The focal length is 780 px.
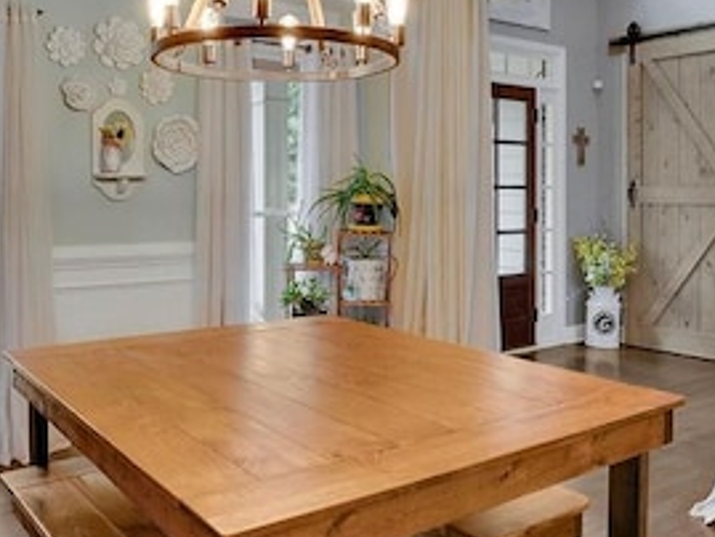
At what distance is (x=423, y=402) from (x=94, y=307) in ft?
8.65

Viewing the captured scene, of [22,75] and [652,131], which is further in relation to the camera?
[652,131]

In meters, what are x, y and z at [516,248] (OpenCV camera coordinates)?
(1.22, -0.17, 6.01)

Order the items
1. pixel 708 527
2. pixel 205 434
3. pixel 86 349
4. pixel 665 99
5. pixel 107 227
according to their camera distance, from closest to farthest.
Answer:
pixel 205 434 → pixel 86 349 → pixel 708 527 → pixel 107 227 → pixel 665 99

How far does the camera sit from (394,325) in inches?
174

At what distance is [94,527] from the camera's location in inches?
73.4

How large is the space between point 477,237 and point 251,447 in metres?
2.81

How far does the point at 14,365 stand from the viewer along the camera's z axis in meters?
2.23

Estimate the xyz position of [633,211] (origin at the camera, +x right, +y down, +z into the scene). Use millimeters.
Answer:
(2218, -473, 6267)

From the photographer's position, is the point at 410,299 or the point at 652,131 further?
the point at 652,131

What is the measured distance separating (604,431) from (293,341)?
1.15m

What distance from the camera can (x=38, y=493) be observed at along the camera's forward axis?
82.3 inches

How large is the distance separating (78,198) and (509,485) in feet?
9.93

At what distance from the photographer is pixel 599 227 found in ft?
21.0

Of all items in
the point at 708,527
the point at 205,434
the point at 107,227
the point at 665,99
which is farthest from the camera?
the point at 665,99

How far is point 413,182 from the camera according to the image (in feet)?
14.1

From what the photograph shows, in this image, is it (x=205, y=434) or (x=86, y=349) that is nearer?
(x=205, y=434)

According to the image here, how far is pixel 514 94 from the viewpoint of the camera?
583 cm

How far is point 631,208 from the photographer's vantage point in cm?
628

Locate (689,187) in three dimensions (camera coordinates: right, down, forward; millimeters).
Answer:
(2501, -624, 5869)

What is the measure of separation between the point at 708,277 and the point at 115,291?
4.20 m

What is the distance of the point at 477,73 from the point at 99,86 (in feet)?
6.45

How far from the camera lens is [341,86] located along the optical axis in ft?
14.8
